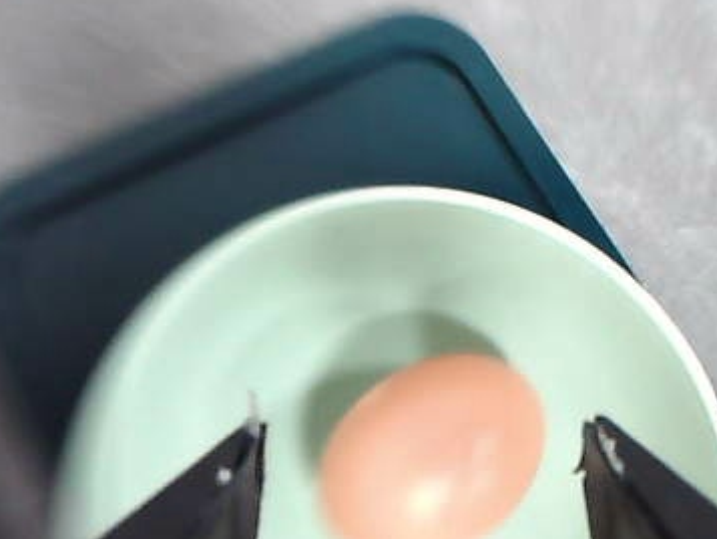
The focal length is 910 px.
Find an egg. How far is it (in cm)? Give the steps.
Pixel: (432, 459)
Edge pixels: (332, 528), (531, 389)
Size in pixels = √((531 - 332)² + (528 - 389)²) = 243 px
Physical size ≈ 6.0 cm
Depth = focal length × physical size / size in pixels = 910 × 6.0 / 243 = 22.5 cm
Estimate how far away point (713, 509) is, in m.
0.101
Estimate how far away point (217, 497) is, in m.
0.103
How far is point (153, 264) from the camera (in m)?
0.253
